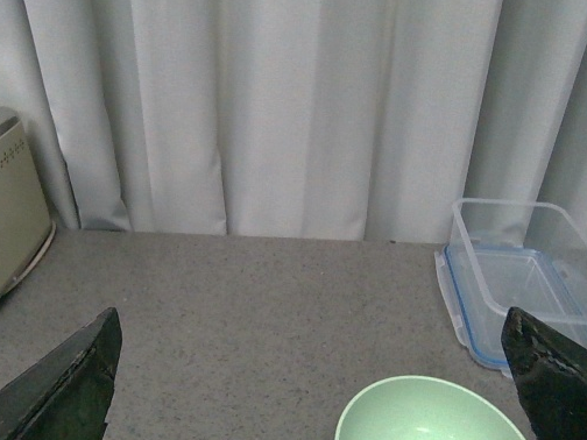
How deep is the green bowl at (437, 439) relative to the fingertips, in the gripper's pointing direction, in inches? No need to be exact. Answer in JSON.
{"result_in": 6}
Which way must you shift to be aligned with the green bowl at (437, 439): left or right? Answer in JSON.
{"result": "right"}
